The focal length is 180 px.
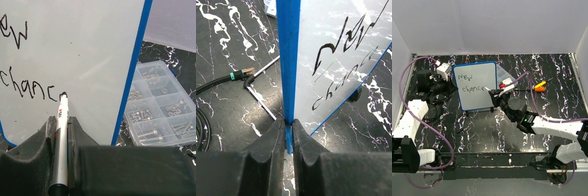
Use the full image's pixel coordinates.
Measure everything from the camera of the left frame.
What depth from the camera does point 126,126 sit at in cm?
36.8

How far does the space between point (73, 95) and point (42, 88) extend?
4.5 centimetres

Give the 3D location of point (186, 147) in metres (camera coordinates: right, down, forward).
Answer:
(0.166, 0.094, 0.363)

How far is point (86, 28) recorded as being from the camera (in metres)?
0.17

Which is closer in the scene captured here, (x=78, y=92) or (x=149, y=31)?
(x=78, y=92)

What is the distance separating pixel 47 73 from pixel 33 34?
4.8 centimetres

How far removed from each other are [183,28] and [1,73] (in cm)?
48.7

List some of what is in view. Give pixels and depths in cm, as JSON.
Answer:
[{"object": "white marker", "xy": [61, 130], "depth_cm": 12.5}]

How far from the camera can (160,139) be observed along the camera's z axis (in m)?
0.33

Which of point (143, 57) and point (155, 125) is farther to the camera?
point (143, 57)

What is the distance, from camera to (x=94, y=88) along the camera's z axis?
0.20 meters

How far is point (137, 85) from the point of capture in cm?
40.5

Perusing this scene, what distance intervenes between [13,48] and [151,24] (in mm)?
453

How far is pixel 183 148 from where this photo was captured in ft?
1.18

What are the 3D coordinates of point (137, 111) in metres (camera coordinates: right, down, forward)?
(0.076, 0.027, 0.365)

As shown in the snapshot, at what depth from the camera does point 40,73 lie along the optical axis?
8.53 inches

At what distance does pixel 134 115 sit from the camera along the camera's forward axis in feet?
1.18

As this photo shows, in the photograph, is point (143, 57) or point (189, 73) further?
point (143, 57)
